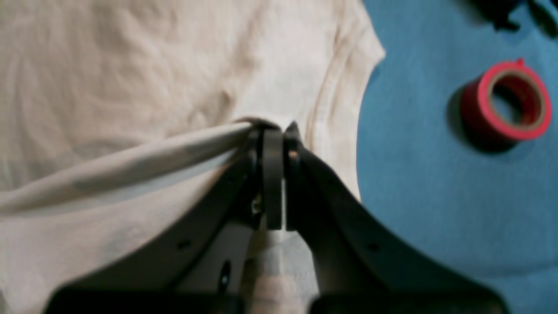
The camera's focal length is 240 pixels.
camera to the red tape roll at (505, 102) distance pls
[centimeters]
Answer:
Approximately 14.9 cm.
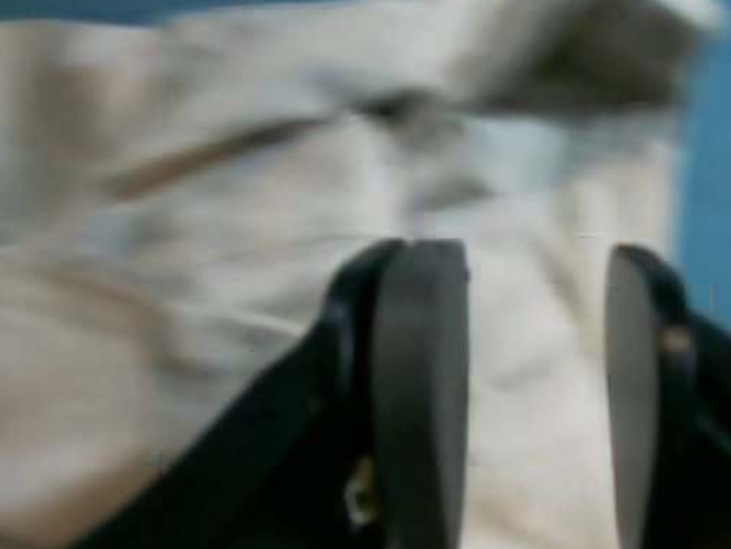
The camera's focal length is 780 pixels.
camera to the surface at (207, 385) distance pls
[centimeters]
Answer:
Approximately 20.3 cm.
